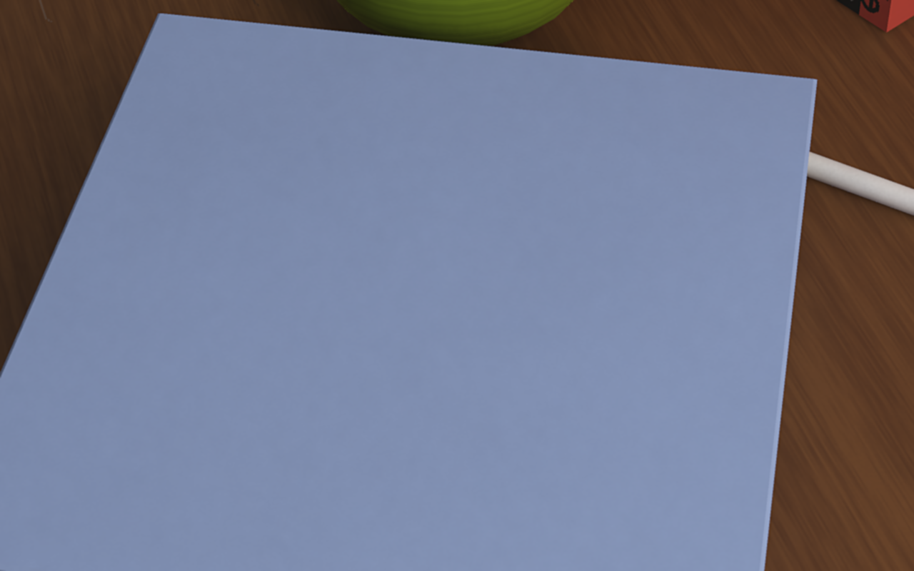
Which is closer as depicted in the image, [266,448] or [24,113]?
[266,448]

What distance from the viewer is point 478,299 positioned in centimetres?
42.1

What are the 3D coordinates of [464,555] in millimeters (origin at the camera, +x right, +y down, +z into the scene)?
(1, 47, 378)

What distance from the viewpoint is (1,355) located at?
474mm

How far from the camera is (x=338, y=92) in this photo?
46.4 cm

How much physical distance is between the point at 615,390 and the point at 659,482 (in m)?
0.02

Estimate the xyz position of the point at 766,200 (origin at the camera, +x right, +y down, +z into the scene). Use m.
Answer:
(0.062, -0.017, 0.438)

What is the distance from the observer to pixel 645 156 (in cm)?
44.8

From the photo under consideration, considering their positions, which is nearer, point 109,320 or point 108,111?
point 109,320

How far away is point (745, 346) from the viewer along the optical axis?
41.1 cm

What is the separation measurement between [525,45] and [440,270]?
0.13 metres

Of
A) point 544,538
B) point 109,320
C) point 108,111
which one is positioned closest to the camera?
point 544,538

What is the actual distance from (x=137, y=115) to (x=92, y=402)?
0.08 m

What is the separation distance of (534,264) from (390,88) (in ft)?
0.20

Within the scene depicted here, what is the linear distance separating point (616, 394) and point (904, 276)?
4.30 inches

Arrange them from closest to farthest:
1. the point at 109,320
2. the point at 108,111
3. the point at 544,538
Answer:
the point at 544,538 < the point at 109,320 < the point at 108,111

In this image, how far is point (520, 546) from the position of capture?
379 mm

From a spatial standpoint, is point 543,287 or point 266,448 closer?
point 266,448

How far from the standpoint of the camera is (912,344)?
0.47 m

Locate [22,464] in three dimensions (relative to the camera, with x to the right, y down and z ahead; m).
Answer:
(-0.079, 0.032, 0.395)

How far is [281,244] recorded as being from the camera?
17.03 inches

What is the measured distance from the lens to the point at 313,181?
0.45m

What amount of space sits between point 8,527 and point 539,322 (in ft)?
0.35
